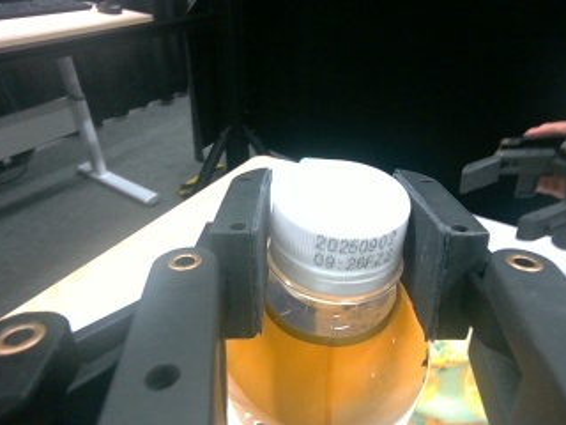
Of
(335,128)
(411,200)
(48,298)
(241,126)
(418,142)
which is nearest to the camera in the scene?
(411,200)

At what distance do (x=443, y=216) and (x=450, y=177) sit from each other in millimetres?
1218

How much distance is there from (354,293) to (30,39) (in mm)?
1168

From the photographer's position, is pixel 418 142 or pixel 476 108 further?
pixel 418 142

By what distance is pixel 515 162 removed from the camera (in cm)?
33.7

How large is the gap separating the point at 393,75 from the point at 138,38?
0.77 metres

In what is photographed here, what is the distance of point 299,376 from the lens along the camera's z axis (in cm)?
9.5

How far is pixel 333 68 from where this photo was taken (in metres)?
1.27

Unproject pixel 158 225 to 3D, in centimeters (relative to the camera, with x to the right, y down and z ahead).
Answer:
(-17.1, 1.8, 54.0)

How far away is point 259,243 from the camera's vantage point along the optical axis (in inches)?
3.24

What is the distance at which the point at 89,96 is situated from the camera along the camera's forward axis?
214.2 centimetres

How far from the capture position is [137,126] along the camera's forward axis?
2.32 m

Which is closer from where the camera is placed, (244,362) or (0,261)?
(244,362)

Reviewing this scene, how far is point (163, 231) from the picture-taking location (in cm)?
52.5

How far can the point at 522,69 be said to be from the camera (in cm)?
94.1

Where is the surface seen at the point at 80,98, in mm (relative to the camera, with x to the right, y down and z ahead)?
(-823, -465, 1609)

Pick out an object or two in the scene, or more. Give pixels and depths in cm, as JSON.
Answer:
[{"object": "bottle", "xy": [333, 353], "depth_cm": 9.4}]

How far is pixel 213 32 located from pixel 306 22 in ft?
1.17
